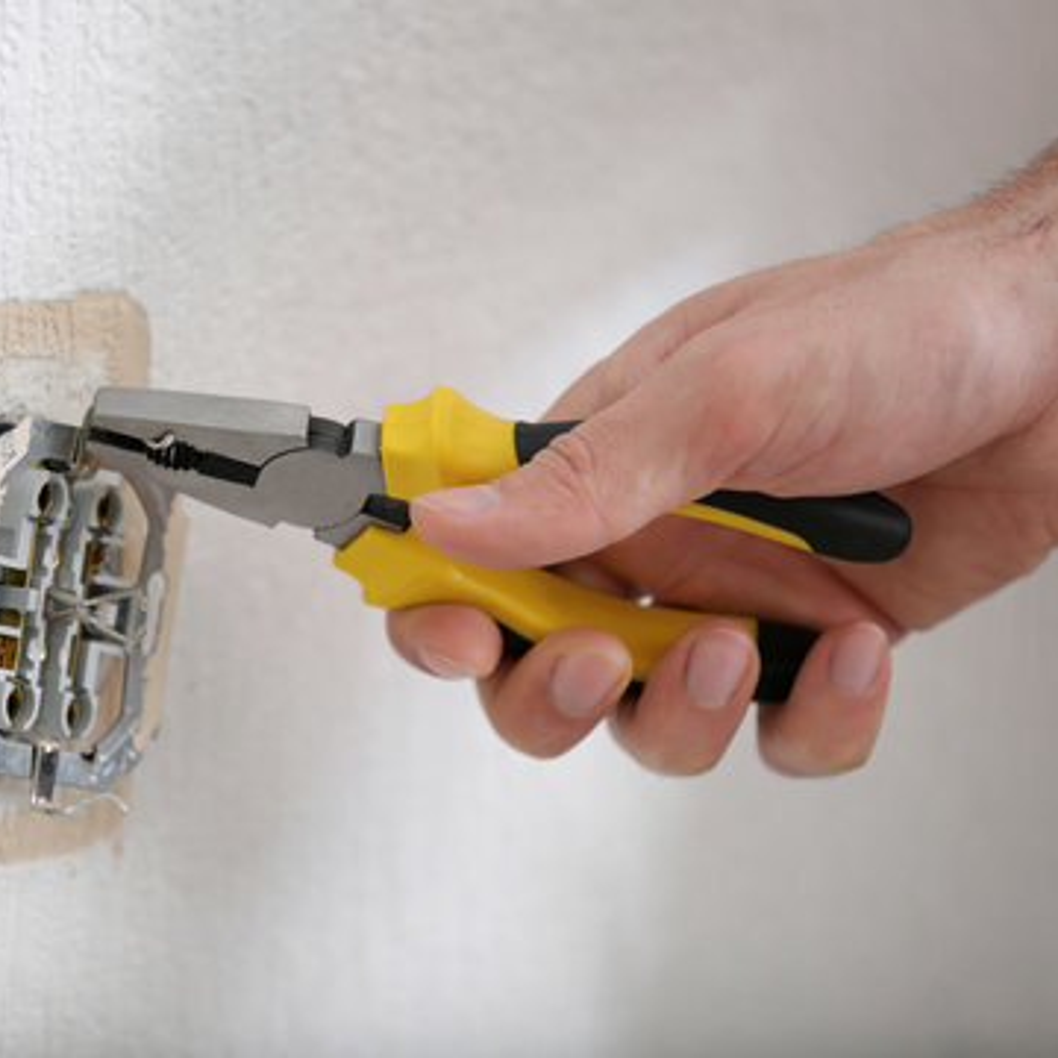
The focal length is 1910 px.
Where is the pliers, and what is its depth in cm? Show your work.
Pixel: (418, 462)
Opposite edges: (83, 427), (894, 556)
Span in pixels = √((894 - 83)² + (556 - 427)²) = 821 px
Physical span ≈ 17.5 cm
Distance from the camera = focal length × physical span / span in pixels = 1910 × 17.5 / 821 = 40.7 cm
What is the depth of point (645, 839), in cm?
59.2
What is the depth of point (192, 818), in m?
0.48
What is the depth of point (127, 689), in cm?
43.3
